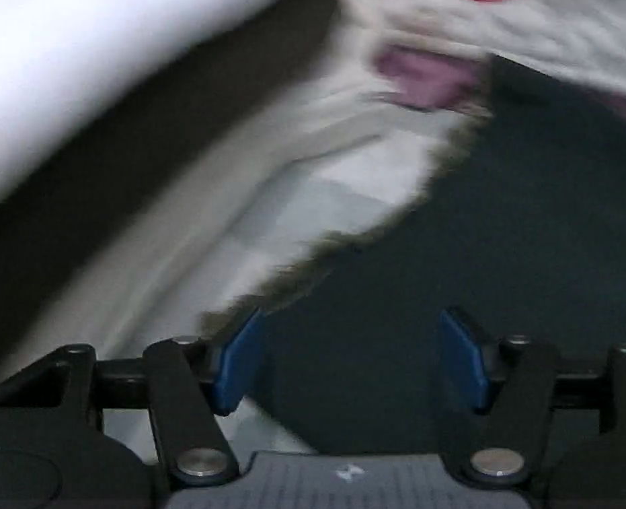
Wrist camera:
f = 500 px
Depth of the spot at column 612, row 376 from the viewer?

8.2 cm.

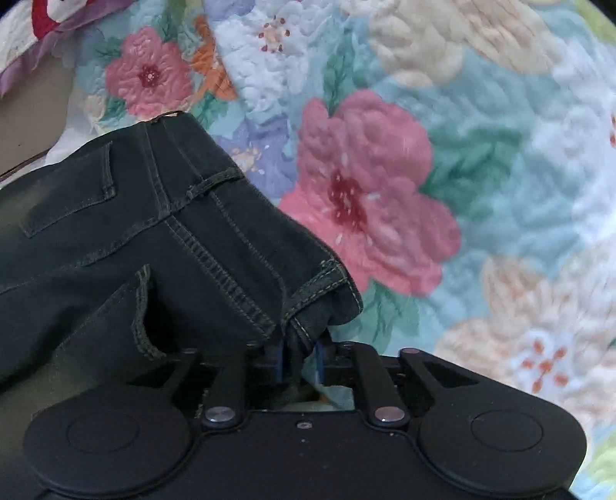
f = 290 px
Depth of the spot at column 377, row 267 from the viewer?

19.6 cm.

